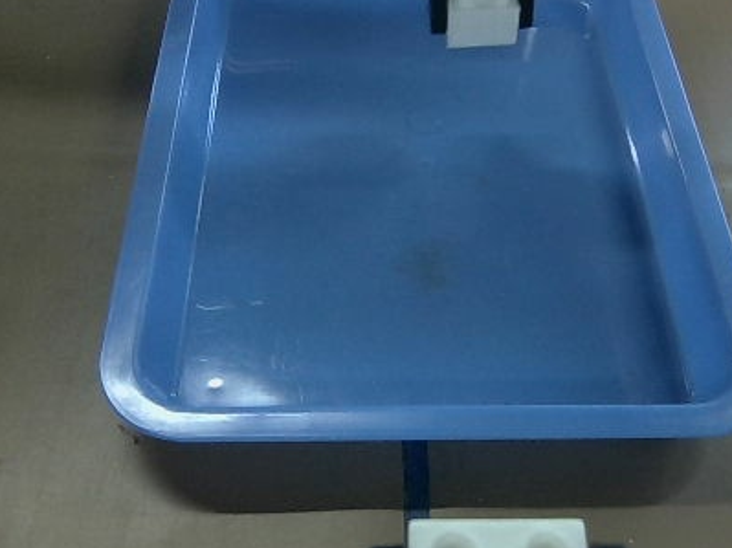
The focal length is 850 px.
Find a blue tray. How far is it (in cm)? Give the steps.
Position in the image: (397, 237)
Opposite edges: (137, 181), (711, 178)
Apparent size = sqrt((711 - 137)^2 + (181 - 178)^2) = 574 px
Real size ≈ 26.3 cm
Depth = focal length * real size / apparent size = 850 * 26.3 / 574 = 38.9 cm
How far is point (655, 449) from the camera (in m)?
0.35
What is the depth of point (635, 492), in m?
0.34
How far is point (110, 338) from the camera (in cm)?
32.3
